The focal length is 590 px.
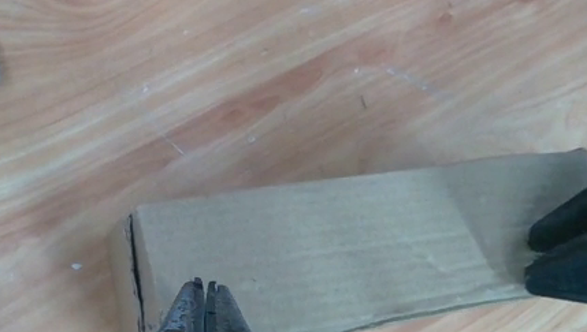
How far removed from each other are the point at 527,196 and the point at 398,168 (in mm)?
95

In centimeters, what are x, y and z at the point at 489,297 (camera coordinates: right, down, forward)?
(6.8, 4.7, 21.6)

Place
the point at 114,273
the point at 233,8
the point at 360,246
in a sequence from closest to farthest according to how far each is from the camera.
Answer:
1. the point at 360,246
2. the point at 114,273
3. the point at 233,8

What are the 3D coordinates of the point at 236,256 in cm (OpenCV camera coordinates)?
(-1.8, 2.8, 18.2)

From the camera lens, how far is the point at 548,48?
0.370 m

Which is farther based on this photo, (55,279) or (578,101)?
(578,101)

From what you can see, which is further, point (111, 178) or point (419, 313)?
point (111, 178)

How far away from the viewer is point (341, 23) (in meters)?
0.323

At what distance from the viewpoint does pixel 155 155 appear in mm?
276

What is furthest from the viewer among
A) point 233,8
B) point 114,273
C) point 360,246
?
point 233,8

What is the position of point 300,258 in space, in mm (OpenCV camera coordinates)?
(2, 30, 188)

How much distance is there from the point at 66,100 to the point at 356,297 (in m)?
0.162

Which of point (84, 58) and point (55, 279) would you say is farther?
point (84, 58)

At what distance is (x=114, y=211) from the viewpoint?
26.5cm

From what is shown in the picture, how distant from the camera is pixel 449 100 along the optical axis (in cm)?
34.0

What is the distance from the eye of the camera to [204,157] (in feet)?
0.934

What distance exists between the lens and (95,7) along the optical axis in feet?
0.911

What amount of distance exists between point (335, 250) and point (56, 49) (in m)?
0.165

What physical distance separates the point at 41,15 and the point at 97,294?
0.431 feet

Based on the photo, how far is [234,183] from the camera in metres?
0.288

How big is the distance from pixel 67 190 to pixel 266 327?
13.2 cm

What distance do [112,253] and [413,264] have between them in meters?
0.135

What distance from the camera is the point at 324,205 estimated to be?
20.0cm
